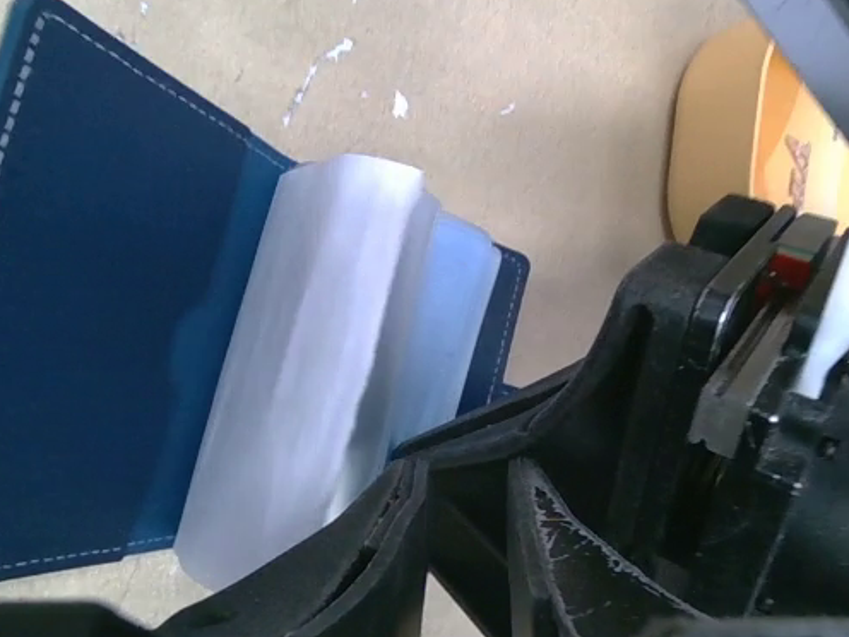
Operator: quick check: the card holder at (33, 456) left or right of the tool tip
Robot: Left
Operator: Along the approach axis only, how far from the fingertips to the card holder at (33, 456)?
Robot: ~1.2 centimetres
